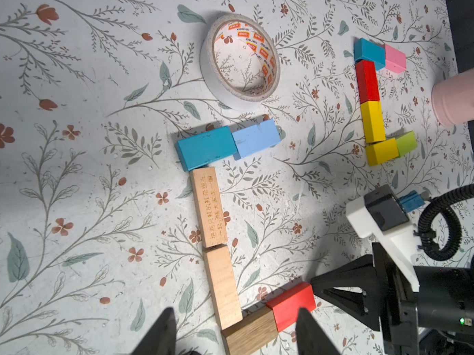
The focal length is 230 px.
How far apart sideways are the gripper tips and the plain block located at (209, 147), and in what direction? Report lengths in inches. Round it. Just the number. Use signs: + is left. 1
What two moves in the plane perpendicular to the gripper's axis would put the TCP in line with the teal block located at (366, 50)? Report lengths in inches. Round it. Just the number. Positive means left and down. [-8, -4]
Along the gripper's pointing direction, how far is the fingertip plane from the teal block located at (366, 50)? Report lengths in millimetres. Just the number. 351
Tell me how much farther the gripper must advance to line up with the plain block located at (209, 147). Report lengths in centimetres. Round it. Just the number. 17
